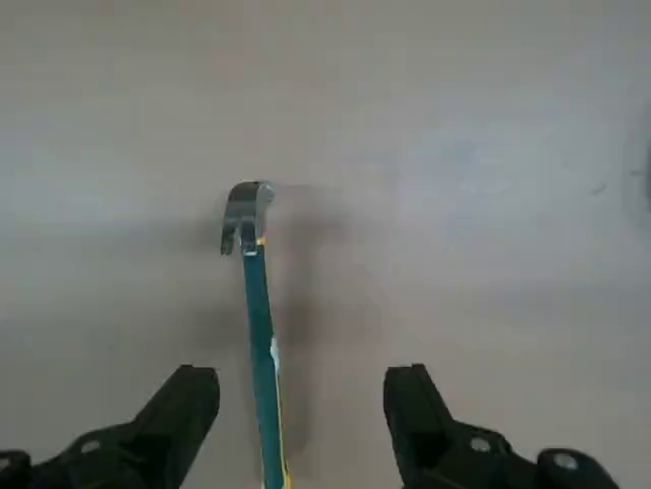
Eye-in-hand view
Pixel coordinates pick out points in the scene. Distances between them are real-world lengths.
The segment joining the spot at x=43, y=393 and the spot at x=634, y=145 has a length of 22.8 in.
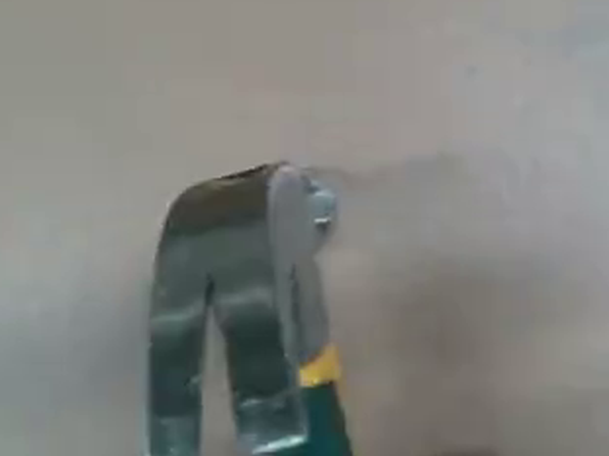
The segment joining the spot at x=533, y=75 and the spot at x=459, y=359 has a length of 3.0 in.
